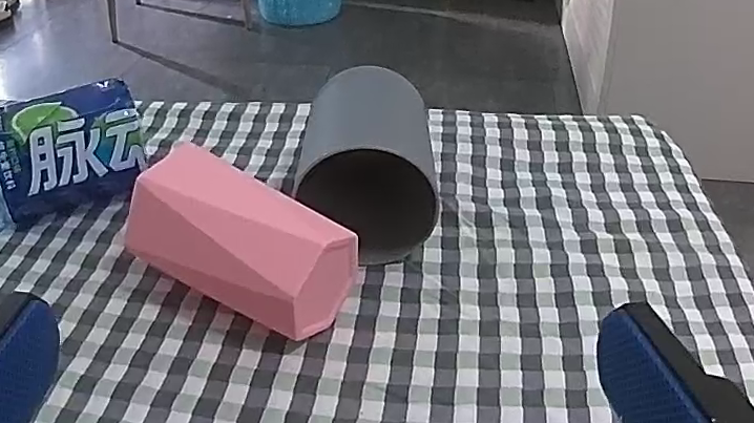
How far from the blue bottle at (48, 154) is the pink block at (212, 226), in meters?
0.128 m
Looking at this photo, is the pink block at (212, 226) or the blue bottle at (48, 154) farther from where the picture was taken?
the blue bottle
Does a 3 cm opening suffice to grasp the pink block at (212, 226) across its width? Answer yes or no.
no
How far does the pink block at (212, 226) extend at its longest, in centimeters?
10.8 cm
